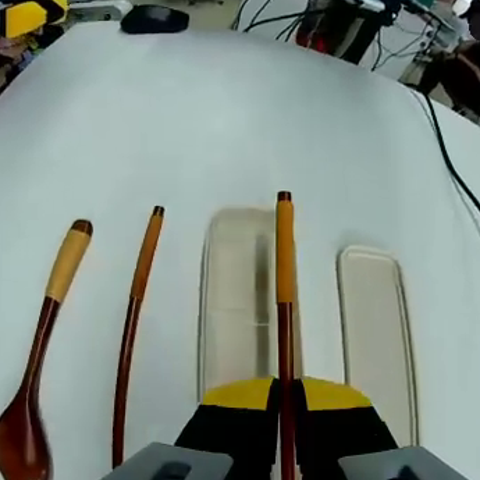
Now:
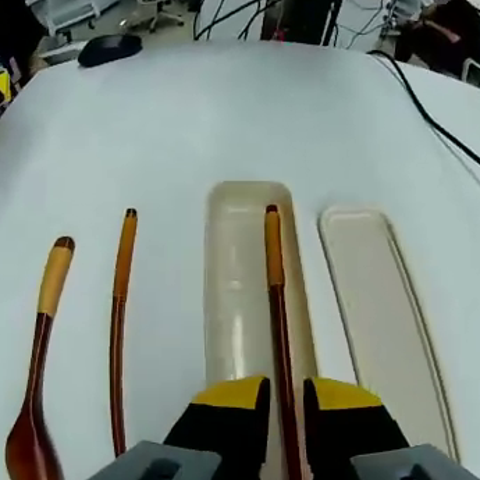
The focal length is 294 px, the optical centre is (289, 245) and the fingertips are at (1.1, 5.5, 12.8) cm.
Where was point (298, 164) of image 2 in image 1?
[320, 186]
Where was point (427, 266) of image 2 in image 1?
[425, 316]
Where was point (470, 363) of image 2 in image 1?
[444, 413]
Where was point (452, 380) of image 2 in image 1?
[427, 429]
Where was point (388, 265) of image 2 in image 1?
[393, 311]
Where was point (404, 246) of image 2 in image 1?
[408, 295]
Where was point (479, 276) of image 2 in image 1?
[467, 333]
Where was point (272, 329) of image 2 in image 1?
[278, 347]
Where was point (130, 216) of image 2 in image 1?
[157, 214]
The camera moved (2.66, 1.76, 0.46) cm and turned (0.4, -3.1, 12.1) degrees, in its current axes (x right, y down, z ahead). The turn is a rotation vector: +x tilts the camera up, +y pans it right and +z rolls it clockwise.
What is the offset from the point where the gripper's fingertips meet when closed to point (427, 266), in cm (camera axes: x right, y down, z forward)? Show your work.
Match in image 1: (425, 316)
Lens distortion: too large to triangulate
Depth ≈ 20.0 cm
Right of the camera ≈ 10.2 cm
Down from the camera ≈ 1.5 cm
Offset = (right, down, depth) − fingertips = (10.2, 1.5, 20.0) − (1.1, 5.5, 12.8) = (9.1, -4.0, 7.2) cm
Between the fingers? no
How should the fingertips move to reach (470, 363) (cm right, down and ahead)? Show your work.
Match in image 1: (444, 413)
Lens distortion: too large to triangulate
Depth ≈ 16.3 cm
Right of the camera ≈ 12.6 cm
Down from the camera ≈ 8.2 cm
Offset = (right, down, depth) − fingertips = (12.6, 8.2, 16.3) − (1.1, 5.5, 12.8) = (11.5, 2.7, 3.5) cm
Between the fingers? no
